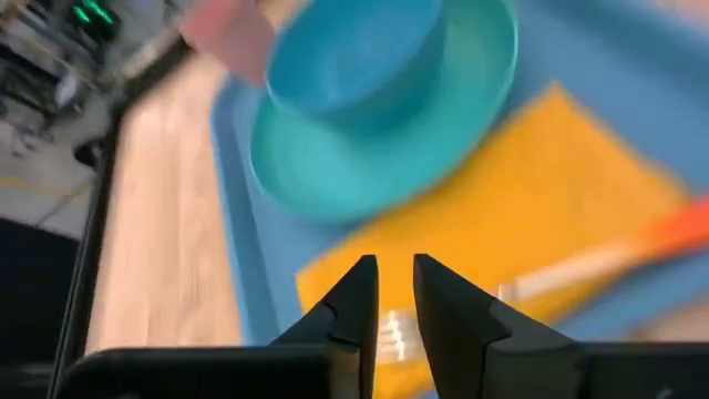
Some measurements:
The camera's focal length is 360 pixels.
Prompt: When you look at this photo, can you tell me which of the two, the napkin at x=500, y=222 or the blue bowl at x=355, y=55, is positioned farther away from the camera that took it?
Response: The blue bowl is deeper.

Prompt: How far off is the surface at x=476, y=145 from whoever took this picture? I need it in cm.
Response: Roughly 25.3 cm from the viewpoint.

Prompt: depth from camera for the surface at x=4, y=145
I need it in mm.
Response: Approximately 3821 mm.

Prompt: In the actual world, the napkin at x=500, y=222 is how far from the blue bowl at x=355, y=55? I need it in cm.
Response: Estimated: 19.8 cm.

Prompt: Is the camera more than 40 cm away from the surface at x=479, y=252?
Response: no

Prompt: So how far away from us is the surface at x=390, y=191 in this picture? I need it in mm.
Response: Approximately 274 mm.

